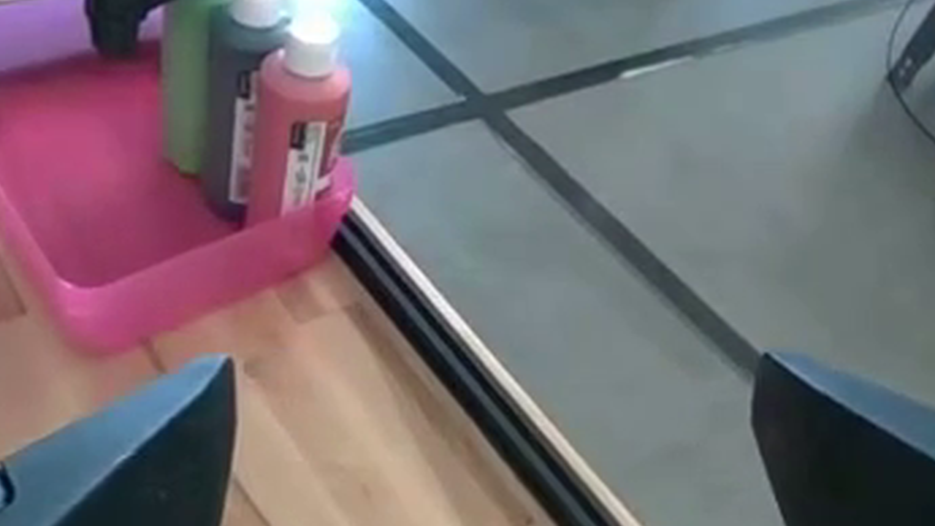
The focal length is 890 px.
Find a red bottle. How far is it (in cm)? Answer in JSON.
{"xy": [304, 77], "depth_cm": 46.5}
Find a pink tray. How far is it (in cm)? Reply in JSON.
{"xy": [44, 115], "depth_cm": 60.3}
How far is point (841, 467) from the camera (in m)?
0.089
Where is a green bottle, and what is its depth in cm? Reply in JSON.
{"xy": [188, 9], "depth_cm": 50.0}
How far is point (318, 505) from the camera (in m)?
0.452
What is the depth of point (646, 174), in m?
2.139
